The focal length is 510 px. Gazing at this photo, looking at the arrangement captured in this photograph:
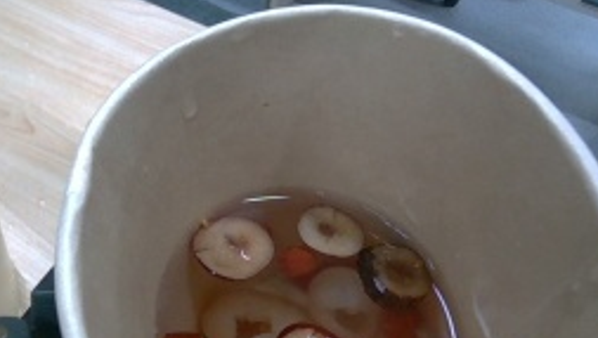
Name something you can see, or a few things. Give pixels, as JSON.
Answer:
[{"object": "cup", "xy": [348, 237]}]

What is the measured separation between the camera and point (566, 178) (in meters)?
0.081

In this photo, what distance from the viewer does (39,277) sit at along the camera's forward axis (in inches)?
10.42

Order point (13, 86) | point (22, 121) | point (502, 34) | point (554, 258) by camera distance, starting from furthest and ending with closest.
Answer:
point (502, 34) → point (13, 86) → point (22, 121) → point (554, 258)

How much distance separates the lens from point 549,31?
74.32 inches

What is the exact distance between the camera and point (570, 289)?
0.256 ft

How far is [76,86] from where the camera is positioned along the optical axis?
0.379 m

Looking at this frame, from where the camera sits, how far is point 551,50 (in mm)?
1797

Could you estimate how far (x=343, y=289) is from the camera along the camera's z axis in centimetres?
11.7

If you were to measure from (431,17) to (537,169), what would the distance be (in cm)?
185.9

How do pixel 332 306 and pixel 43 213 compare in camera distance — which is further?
pixel 43 213

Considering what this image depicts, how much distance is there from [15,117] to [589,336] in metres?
0.369

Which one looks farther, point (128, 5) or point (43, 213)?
point (128, 5)

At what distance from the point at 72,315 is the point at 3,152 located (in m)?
0.310

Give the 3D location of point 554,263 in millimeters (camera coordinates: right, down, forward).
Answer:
(40, 15, 83)

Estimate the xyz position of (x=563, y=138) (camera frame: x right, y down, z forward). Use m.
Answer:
(0.040, -0.005, 0.081)

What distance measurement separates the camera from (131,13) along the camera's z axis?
1.512 feet

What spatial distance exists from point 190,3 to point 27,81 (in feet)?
4.473
